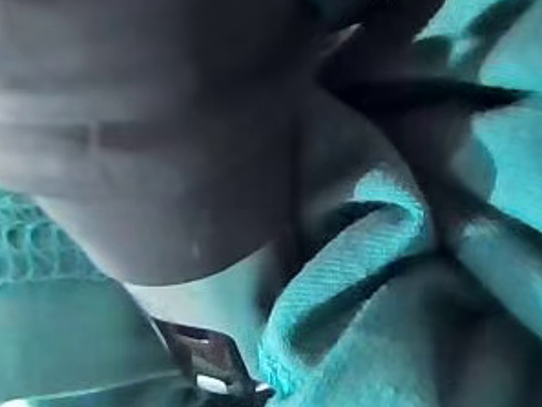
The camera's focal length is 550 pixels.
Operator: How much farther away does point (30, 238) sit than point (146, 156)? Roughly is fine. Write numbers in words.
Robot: two centimetres
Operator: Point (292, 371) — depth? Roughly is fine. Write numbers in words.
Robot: eight centimetres
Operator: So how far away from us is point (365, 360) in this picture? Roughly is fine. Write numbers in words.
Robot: seven centimetres
